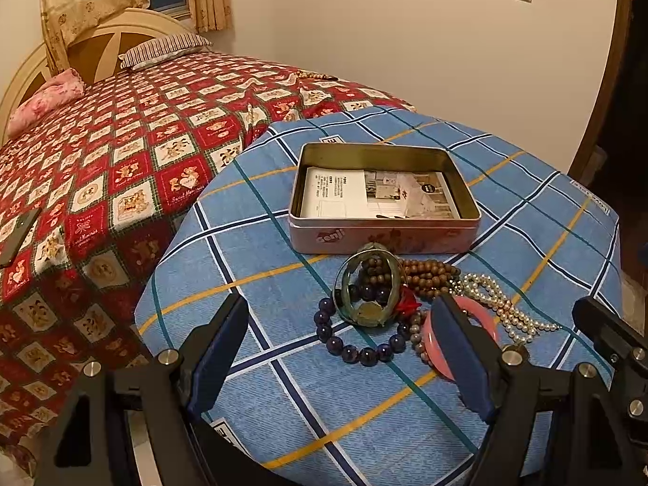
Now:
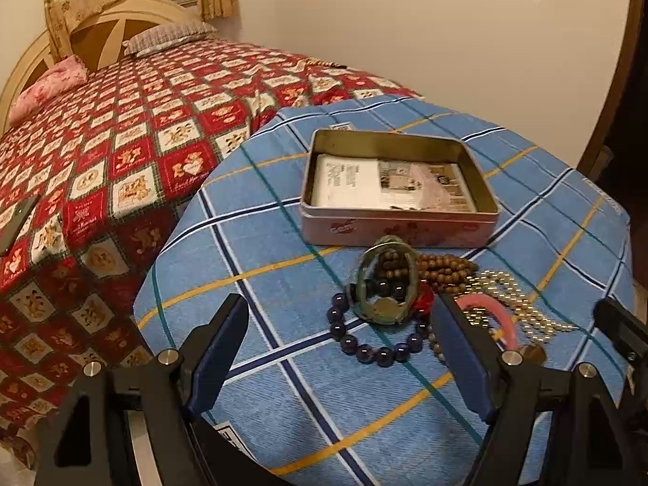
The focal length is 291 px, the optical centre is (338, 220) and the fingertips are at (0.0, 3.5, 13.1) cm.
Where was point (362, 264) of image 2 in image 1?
[346, 271]
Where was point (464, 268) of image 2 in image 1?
[445, 272]
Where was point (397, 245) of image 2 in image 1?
[380, 252]
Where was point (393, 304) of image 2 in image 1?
[376, 308]
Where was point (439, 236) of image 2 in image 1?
[422, 242]
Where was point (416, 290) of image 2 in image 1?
[398, 294]
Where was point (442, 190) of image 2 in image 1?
[426, 198]
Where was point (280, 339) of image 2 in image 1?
[270, 341]
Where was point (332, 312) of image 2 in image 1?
[319, 315]
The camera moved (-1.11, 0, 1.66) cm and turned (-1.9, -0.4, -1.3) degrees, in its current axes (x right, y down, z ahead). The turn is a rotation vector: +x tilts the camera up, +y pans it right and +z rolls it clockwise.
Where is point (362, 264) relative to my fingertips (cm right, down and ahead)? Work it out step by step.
Match in image 1: (346, 271)
Lens distortion: small
Corrected for the turn = (346, 271) rotated by (1.9, 0.4, 1.3) degrees = (347, 261)
Parallax in x = 347 − 362 = -15 px
Pixels from centre = 347 − 338 = 9 px
Depth = (focal length × move right − pixels from centre × move ahead) ÷ parallax = (291 × (-1.11) − 9 × 1.66) ÷ (-15) = (-323.01 − 14.94) ÷ (-15) = -337.95 ÷ (-15) = 22.5 cm
Right of the camera = (x − centre x) × depth ÷ focal length = (362 − 338) × 22.5 ÷ 291 = 1.9 cm
Down from the camera = (y − centre y) × depth ÷ focal length = (264 − 220) × 22.5 ÷ 291 = 3.4 cm
From the fingertips = (right, down, depth) − fingertips = (1.9, 3.4, 22.5) − (0.0, 3.5, 13.1) = (1.9, -0.1, 9.4) cm
Is that point where the fingertips would close? no
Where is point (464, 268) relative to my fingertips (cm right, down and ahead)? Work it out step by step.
Match in image 1: (445, 272)
Lens distortion: too large to triangulate
Estimated depth ≈ 23.4 cm
Right of the camera ≈ 11.0 cm
Down from the camera ≈ 4.2 cm
From the fingertips = (right, down, depth) − fingertips = (11.0, 4.2, 23.4) − (0.0, 3.5, 13.1) = (11.0, 0.7, 10.3) cm
Is that point where the fingertips would close? no
